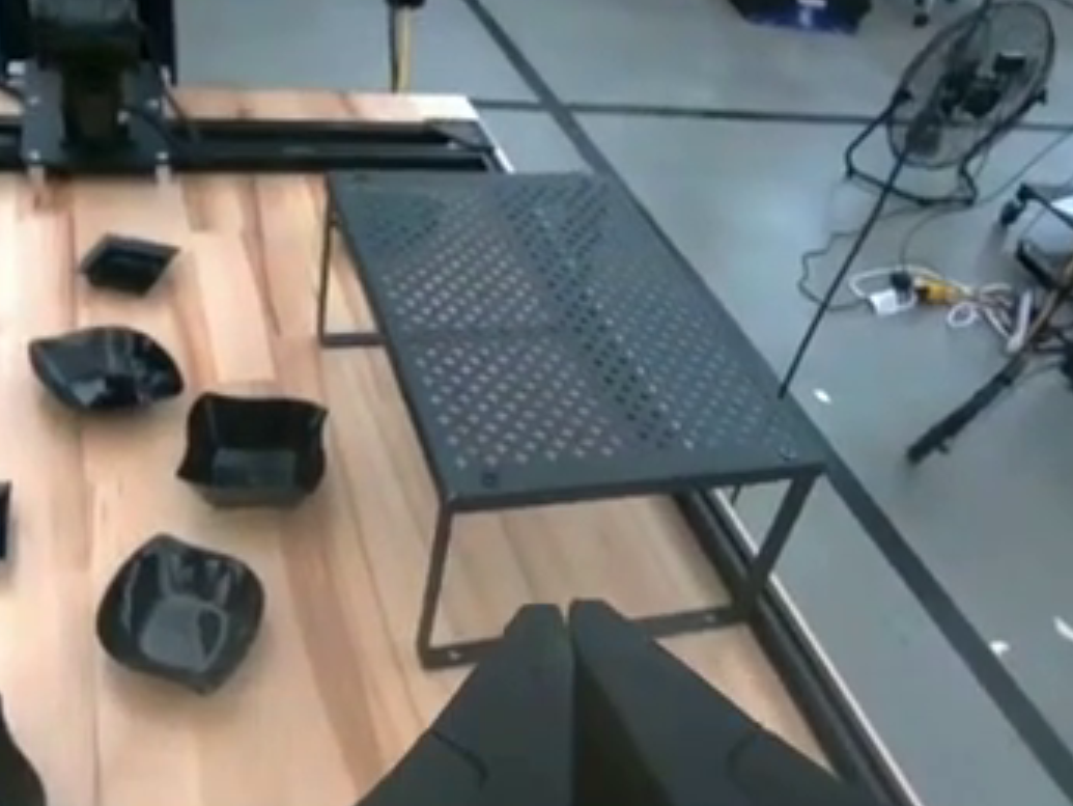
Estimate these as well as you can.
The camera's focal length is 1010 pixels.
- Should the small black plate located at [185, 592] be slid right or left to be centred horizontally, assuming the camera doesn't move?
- Right.
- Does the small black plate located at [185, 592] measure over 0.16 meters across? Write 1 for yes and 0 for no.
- 0
